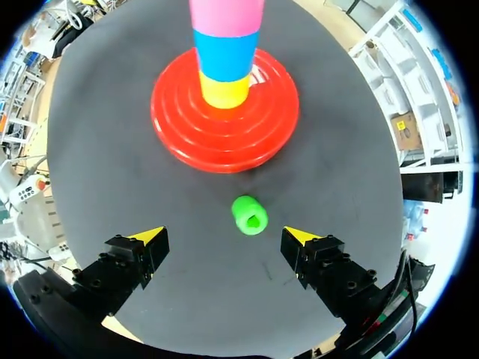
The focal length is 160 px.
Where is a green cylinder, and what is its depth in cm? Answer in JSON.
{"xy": [250, 214], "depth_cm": 11.3}
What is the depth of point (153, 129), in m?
0.17
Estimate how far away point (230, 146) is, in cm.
14.5
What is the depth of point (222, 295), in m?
0.16
